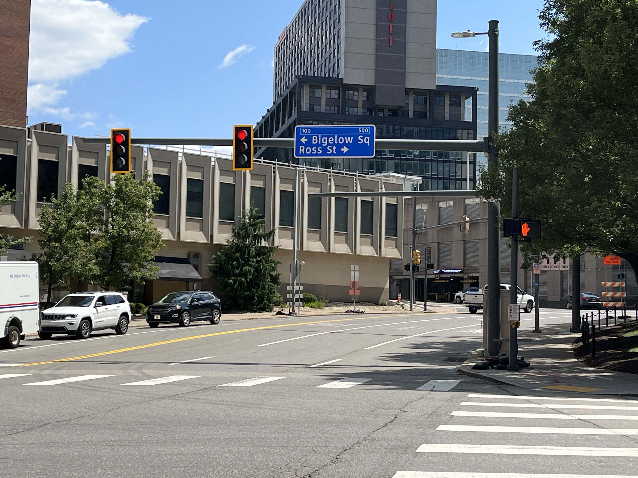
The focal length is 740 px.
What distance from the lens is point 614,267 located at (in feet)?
242

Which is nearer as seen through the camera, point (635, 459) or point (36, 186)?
point (635, 459)

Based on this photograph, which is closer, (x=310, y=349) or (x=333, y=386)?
(x=333, y=386)

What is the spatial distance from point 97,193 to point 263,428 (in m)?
32.4

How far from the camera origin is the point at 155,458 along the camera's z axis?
732 cm

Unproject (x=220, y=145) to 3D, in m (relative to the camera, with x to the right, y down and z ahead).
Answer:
(-2.55, -2.39, 19.03)

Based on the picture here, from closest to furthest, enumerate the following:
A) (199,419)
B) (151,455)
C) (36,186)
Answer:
(151,455), (199,419), (36,186)

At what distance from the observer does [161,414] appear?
1039 centimetres

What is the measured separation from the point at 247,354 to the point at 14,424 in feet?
43.4

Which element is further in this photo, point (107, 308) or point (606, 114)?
point (107, 308)

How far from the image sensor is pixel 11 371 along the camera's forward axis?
54.5ft

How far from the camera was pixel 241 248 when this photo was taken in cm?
5197

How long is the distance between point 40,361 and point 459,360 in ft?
38.5

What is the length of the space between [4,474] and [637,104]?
1475cm

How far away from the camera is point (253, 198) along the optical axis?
182 ft

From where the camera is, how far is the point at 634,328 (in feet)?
98.8

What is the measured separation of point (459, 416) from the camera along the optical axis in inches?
415

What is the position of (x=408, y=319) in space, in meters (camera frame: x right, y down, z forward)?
(5.61, 5.04, 46.47)

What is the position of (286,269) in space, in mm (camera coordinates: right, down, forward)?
(-2541, 2367, 58125)

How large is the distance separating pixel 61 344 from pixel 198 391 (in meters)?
14.3

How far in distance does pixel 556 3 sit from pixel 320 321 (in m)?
25.7

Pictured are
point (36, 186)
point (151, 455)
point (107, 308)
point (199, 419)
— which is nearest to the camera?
point (151, 455)

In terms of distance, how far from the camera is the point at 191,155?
5131cm
